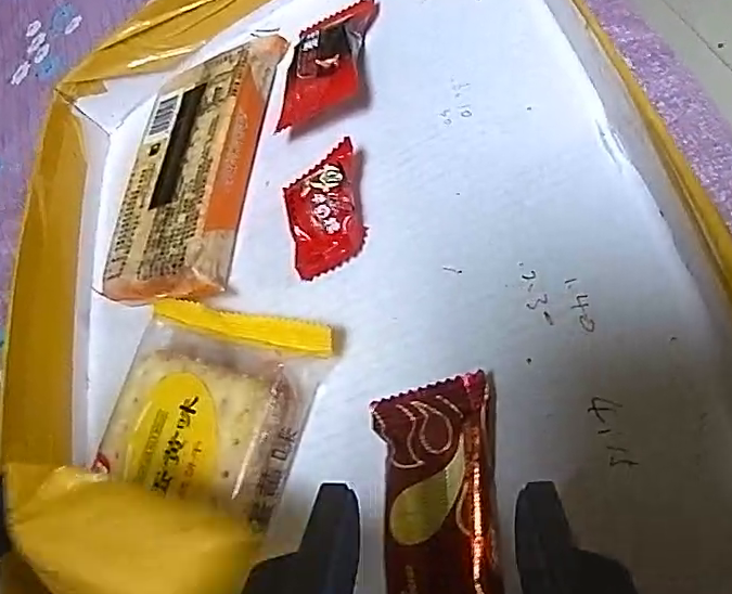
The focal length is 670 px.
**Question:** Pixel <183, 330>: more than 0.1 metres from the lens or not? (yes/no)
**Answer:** Yes

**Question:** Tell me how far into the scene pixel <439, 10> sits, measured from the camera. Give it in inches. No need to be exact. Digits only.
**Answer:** 10

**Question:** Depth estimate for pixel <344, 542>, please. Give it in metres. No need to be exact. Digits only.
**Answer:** 0.10

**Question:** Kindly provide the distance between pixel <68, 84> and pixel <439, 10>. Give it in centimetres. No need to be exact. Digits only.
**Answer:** 19

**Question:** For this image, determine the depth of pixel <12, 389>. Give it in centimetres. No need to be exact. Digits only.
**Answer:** 23

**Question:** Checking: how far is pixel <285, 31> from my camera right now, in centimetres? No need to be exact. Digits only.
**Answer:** 29

